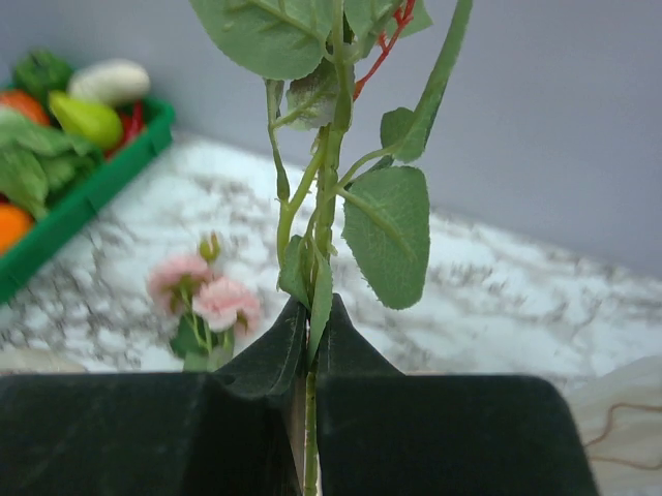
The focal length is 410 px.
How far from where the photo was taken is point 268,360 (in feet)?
0.28

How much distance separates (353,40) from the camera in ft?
0.36

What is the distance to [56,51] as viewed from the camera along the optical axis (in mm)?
605

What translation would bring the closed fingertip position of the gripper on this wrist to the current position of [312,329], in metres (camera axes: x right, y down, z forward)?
(0.000, 0.001, -0.040)

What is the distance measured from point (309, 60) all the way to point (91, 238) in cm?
52.0

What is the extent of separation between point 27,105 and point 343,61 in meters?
0.65

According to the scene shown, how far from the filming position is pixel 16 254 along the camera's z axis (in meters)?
0.43

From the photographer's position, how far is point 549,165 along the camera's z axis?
0.50m

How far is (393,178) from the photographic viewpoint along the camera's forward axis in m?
0.10

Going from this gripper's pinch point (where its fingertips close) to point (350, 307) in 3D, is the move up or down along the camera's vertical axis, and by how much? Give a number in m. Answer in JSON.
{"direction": "down", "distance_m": 0.051}

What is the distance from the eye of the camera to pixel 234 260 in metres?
0.53

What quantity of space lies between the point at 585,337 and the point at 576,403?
207 mm

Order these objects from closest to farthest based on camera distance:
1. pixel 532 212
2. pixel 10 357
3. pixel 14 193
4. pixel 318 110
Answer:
1. pixel 318 110
2. pixel 10 357
3. pixel 14 193
4. pixel 532 212

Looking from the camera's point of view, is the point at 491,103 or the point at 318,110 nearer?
the point at 318,110

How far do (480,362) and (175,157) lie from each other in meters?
0.52

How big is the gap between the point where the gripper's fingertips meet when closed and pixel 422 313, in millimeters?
382

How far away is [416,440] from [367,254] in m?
0.08

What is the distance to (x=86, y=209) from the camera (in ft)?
1.68

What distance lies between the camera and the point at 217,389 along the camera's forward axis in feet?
0.13

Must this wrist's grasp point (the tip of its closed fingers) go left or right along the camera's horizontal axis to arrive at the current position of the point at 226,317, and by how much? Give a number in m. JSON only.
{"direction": "left", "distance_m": 0.108}

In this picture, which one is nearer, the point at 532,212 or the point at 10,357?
the point at 10,357

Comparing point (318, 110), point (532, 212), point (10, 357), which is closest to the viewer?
point (318, 110)

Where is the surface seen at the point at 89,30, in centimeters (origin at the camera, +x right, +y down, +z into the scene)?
(-33.9, -30.5, 55.7)

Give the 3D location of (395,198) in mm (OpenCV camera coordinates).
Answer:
(16, -13, 105)

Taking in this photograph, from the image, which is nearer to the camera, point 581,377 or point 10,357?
point 10,357

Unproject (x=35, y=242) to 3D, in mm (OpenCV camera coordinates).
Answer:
(-338, -9, 454)

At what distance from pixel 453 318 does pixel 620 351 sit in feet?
0.69
